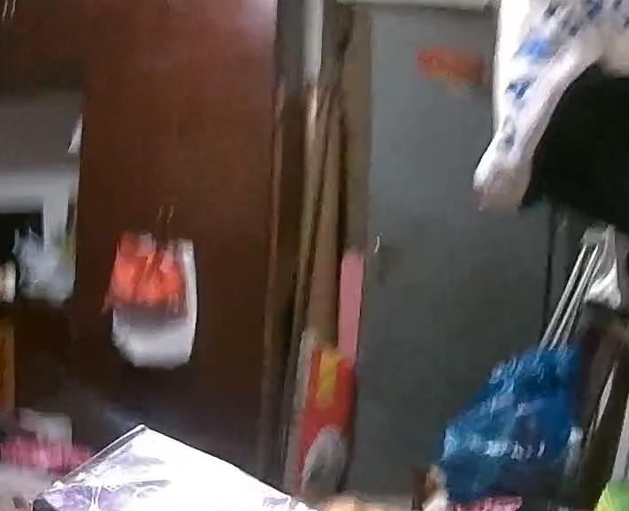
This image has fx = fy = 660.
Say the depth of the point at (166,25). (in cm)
241.4

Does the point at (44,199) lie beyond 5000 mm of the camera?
no

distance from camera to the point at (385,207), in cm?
260.5

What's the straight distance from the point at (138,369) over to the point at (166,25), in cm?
134.2

